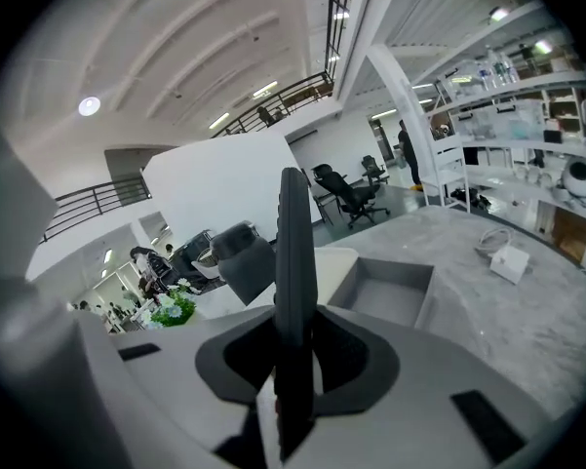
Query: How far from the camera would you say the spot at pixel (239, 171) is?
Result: About 8.9 ft
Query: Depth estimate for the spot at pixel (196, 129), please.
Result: About 17.3 ft
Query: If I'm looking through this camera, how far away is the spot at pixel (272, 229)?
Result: About 10.5 ft
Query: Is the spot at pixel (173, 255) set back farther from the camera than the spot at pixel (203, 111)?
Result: No
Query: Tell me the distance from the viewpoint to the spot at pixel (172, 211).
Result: About 10.6 ft
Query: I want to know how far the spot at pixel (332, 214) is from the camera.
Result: About 10.5 ft
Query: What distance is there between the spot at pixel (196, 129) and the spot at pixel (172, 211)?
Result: About 16.1 ft
